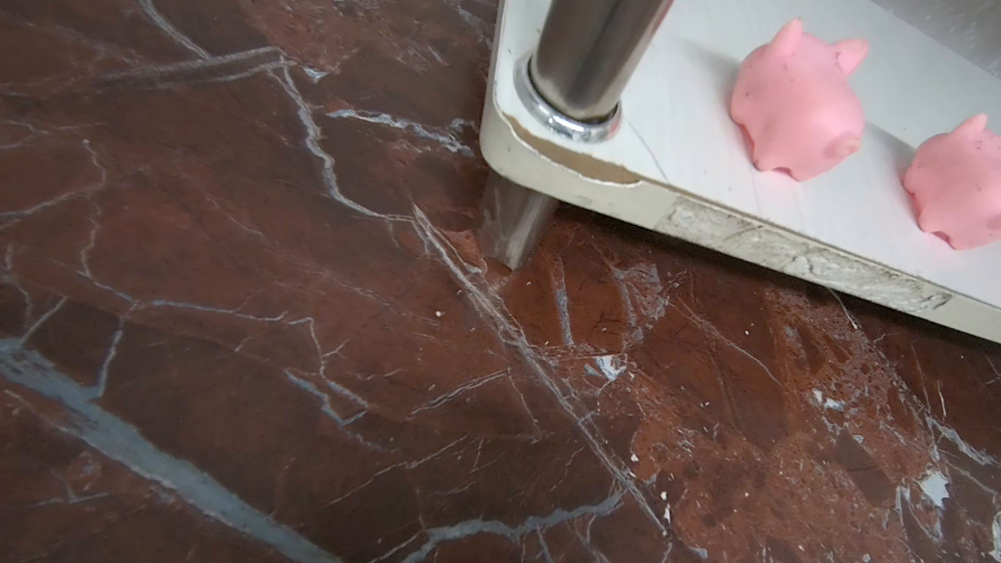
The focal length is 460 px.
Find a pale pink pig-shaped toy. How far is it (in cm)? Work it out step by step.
Position in the image: (798, 111)
Edge pixels: (736, 83), (864, 117)
Span in the image = √((864 − 736)² + (117 − 83)²) = 132 px
Actual span ≈ 3.8 cm
Distance = focal length × actual span ÷ span in the image = 460 × 3.8 ÷ 132 = 13.2 cm
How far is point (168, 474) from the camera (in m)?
0.114
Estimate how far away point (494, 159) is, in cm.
12.4
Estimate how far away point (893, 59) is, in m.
0.240
